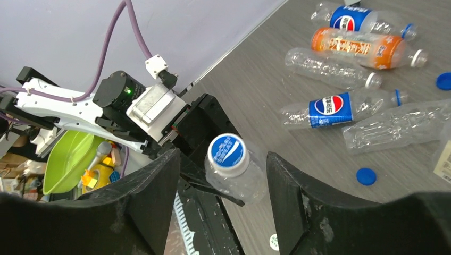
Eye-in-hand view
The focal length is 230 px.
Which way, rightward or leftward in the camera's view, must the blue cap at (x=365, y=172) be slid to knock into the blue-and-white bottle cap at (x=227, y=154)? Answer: leftward
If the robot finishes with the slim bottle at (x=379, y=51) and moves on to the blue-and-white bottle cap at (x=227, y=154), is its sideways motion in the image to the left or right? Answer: left
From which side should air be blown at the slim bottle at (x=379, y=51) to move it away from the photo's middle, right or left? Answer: left
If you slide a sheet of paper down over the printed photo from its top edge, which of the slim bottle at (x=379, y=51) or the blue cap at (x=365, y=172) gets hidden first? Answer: the slim bottle
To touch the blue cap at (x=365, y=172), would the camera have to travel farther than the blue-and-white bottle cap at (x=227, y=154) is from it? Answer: yes
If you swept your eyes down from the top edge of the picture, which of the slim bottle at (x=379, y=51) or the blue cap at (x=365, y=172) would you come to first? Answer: the slim bottle
